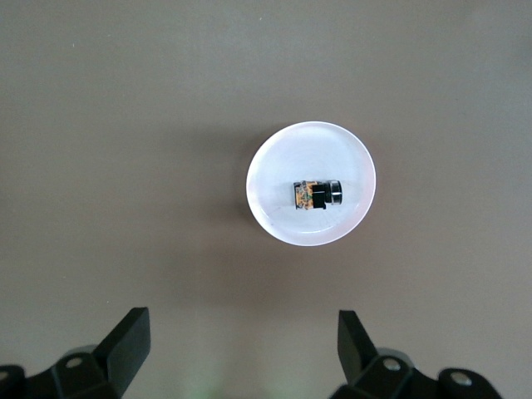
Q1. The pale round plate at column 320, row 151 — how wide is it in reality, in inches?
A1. 7.2

